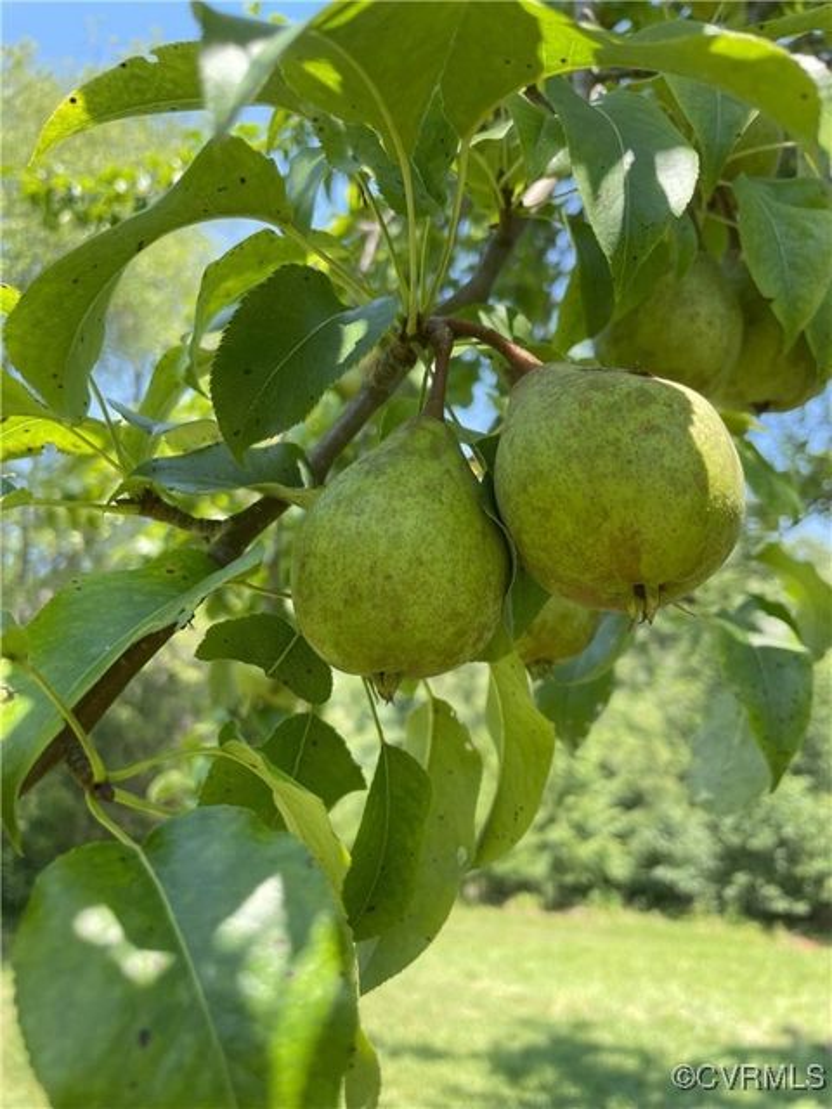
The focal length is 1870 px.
Q: Check the length of the green leaf at (435, 844).
A: approximately 8.7 centimeters
Q: Does the green pear at (401, 562) measure less than 8.1 centimeters from side to side?
A: yes
Q: What's the distance from my viewpoint to the pear tree branch at (276, 506)?
A: approximately 56.2 centimeters
